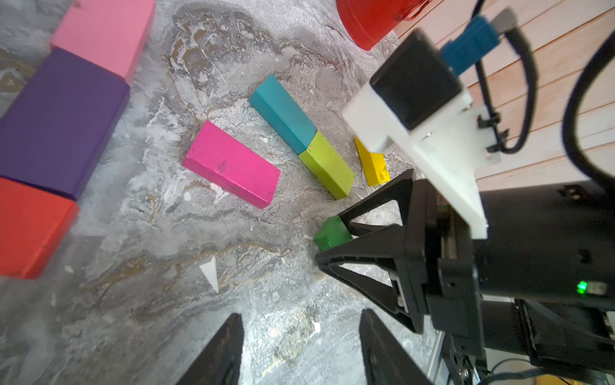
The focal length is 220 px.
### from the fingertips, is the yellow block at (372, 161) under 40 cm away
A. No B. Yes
B.

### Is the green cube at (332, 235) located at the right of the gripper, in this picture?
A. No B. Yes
B.

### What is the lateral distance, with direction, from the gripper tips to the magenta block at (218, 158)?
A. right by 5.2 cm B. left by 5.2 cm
B.

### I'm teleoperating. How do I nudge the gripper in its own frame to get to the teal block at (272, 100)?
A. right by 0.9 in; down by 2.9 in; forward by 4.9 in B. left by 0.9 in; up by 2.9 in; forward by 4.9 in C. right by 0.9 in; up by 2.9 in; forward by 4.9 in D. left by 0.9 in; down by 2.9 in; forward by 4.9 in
B.

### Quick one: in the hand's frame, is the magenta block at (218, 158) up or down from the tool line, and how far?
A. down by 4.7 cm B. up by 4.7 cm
B.

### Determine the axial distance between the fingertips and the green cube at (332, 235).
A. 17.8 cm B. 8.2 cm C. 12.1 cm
B.

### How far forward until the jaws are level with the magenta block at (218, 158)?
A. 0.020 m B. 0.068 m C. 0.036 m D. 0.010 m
B.

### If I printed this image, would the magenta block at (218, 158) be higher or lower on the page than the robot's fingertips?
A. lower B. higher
B.

